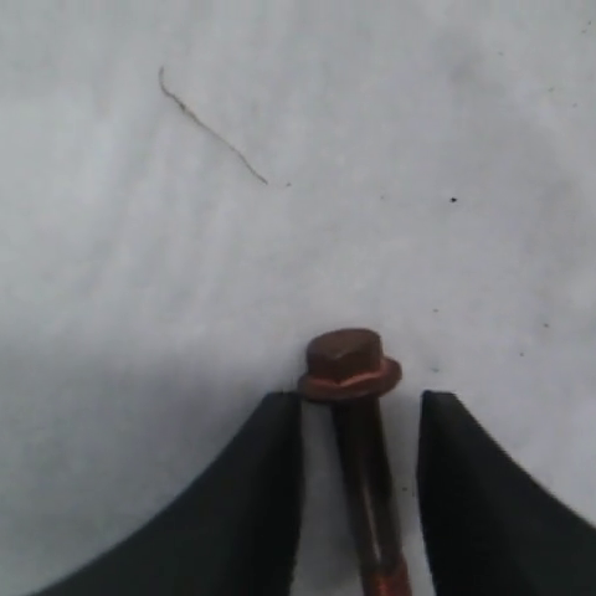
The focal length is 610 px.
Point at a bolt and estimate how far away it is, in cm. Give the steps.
Pixel: (348, 375)
Edges: (347, 329), (358, 556)
Span in pixels = √((358 - 347)² + (556 - 329)²) = 227 px
True span ≈ 4.2 cm
Distance = focal length · true span / span in pixels = 610 · 4.2 / 227 = 11.3 cm
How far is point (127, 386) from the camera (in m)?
0.104
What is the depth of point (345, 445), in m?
0.111
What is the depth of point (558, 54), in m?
0.140
